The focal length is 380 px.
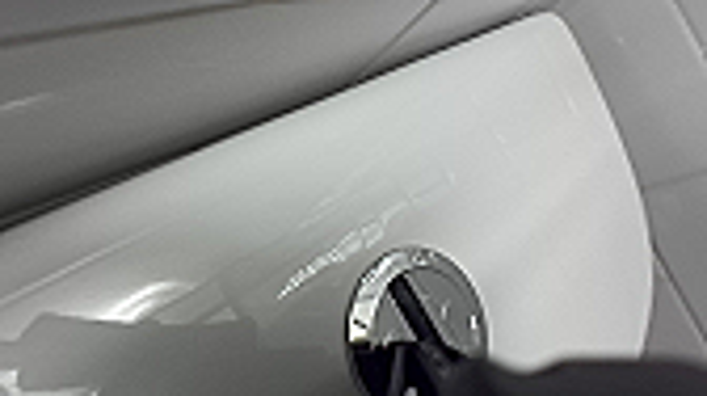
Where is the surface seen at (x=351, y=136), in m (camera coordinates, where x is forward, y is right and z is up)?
(0.143, 0.001, 0.027)

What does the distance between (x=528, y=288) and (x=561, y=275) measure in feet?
0.09

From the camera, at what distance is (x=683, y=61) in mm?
242

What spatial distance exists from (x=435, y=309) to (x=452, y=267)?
0.02 metres

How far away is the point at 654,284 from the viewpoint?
0.31 m

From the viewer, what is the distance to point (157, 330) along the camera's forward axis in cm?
9.7

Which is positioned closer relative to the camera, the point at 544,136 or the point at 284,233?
the point at 284,233

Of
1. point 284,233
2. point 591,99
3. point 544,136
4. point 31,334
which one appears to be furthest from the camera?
point 591,99

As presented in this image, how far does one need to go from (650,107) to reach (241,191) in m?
0.29

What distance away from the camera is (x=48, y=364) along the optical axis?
85 mm

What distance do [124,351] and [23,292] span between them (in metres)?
0.03

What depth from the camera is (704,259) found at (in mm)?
276

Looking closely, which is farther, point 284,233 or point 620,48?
point 620,48

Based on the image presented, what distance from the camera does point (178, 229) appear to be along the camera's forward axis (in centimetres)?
10.6

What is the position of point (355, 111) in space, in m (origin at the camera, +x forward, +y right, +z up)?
(0.149, 0.003, 0.038)

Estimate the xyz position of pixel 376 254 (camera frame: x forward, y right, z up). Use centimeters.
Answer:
(13.3, 1.0, -1.6)

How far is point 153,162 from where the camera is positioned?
0.12m

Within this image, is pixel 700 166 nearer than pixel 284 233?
No

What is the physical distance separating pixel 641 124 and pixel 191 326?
32.0 centimetres

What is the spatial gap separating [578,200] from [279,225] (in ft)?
0.55

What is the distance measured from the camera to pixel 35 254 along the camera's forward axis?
0.09m

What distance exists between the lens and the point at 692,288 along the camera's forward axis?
28.9 centimetres

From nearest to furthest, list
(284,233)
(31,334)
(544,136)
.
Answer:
(31,334)
(284,233)
(544,136)
